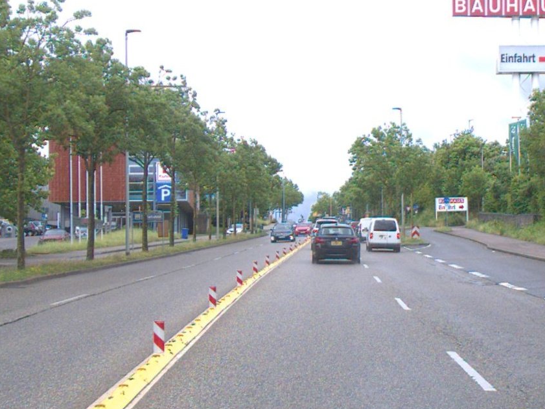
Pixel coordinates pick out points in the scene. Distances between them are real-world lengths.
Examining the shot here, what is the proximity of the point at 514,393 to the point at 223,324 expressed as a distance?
6.78 metres

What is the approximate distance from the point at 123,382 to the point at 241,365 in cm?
160

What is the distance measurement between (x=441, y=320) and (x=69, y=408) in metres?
9.12

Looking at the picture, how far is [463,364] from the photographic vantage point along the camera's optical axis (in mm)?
11316

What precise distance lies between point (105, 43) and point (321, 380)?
3458 cm

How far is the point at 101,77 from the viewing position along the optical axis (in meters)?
40.2

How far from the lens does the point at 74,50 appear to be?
3504 cm

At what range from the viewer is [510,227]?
7775cm

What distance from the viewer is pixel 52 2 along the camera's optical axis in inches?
1390

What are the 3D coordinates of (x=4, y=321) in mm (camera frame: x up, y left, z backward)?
(-1846, 4405, -17429)

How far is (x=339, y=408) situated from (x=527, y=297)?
578 inches

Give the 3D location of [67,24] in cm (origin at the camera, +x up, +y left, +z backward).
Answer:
(558, 667, -3455)

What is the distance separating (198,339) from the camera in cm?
1351

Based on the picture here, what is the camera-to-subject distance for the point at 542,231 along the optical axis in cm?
6141

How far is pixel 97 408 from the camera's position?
8015mm

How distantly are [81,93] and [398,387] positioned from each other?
25.5 meters

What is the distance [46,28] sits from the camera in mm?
32636

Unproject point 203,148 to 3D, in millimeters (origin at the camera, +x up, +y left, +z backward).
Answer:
(3250, 4184, -63603)
